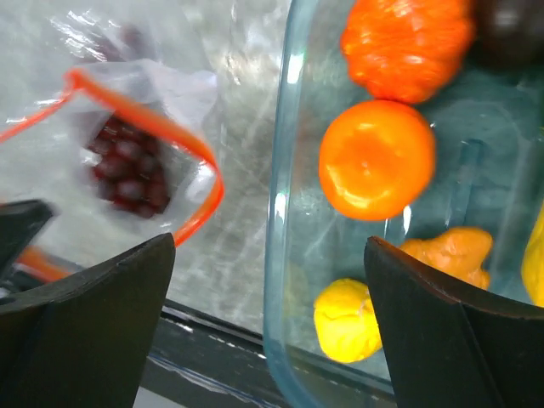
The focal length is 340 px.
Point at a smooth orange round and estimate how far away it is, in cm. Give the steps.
Pixel: (376, 153)
Edge pixels: (376, 100), (376, 220)
Apparent span = 220 - 100 = 120 px
Actual span ~ 8.0 cm
Depth = focal length * actual span / apparent span = 340 * 8.0 / 120 = 22.7 cm
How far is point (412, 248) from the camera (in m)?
0.24
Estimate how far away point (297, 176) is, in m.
0.30
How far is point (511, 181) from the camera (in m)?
0.24
